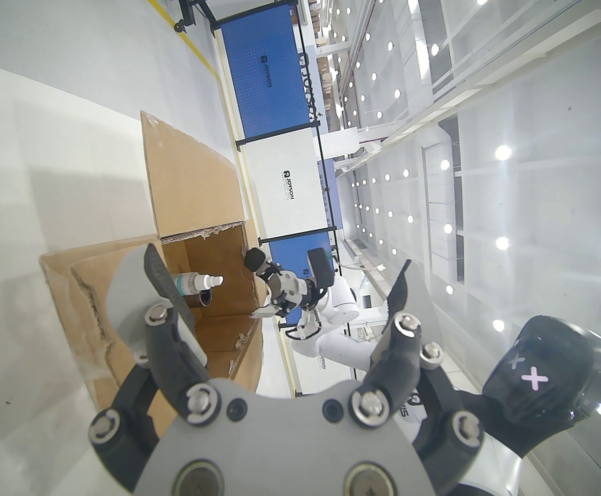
What depth does the camera see the spot at (309, 134) at? [centimeters] Answer: 282 cm
For this image, determine the depth of the spot at (298, 90). [centimeters] Answer: 273 cm
Measured from the camera, is the white cap located at (204, 281) farther than the spot at (363, 280)? Return a boolean. Answer: false
Please report the distance between the lens and the spot at (493, 376). [centimeters] Answer: 44 cm
Measure the white cap located at (204, 281) to the spot at (309, 134), straight line. [centimeters] Answer: 293 cm
